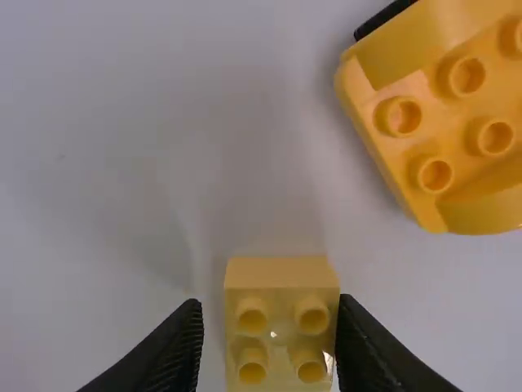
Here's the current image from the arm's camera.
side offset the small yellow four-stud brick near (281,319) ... Right by 0.3 cm
